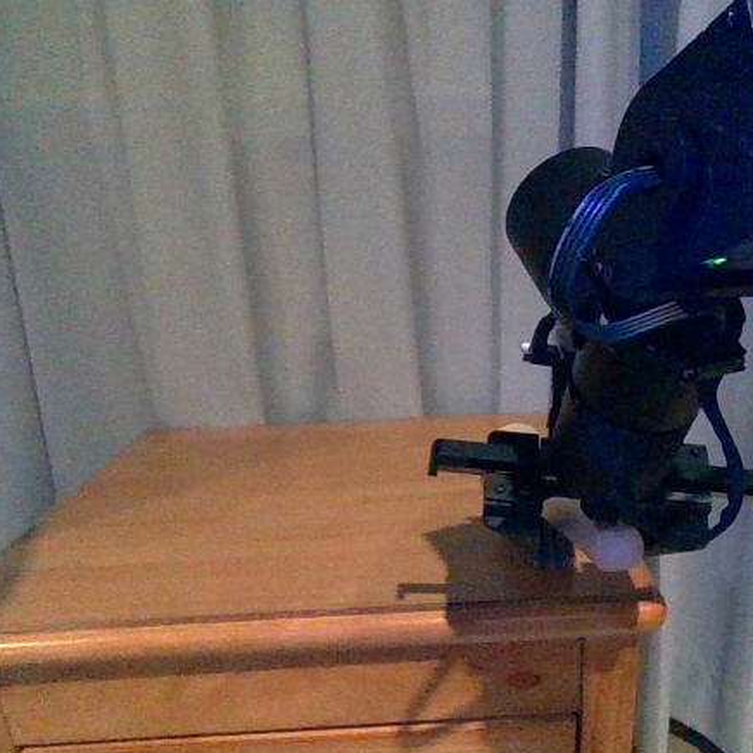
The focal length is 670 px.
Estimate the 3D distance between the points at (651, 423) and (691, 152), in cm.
11.8
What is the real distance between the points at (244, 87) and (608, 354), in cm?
54.6
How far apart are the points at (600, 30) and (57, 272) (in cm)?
55.2
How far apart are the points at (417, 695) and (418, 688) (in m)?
0.005
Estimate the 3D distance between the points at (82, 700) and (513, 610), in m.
0.292
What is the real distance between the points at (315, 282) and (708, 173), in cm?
61.3
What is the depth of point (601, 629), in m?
0.445
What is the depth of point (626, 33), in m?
0.677
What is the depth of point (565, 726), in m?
0.469
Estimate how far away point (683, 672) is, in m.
0.958
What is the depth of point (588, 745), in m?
0.490
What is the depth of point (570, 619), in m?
0.433
